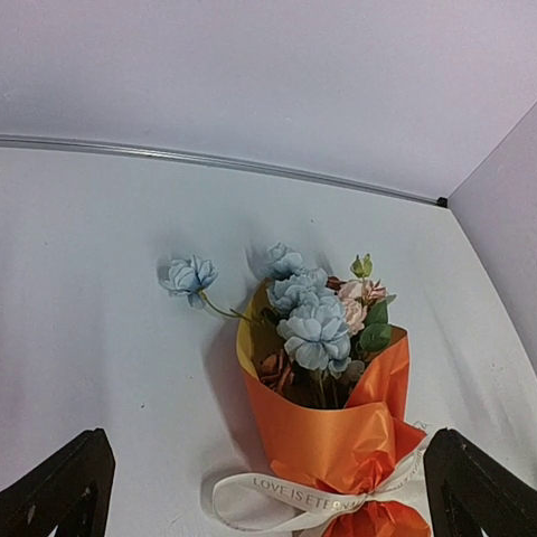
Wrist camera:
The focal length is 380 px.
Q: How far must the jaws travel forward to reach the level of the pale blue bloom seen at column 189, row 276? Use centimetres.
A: 30.9 centimetres
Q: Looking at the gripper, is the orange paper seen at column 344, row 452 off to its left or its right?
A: right
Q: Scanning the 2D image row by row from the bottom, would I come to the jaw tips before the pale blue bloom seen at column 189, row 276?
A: yes
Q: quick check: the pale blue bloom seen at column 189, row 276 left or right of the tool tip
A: left
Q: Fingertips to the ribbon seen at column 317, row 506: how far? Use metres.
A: 0.268 metres
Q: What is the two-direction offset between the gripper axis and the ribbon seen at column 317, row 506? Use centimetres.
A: 3.9 centimetres right / 24.2 centimetres down
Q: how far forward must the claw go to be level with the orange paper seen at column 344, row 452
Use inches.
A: 5.5 inches
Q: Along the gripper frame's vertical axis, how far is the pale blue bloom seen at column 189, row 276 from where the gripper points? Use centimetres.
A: 10.9 centimetres down
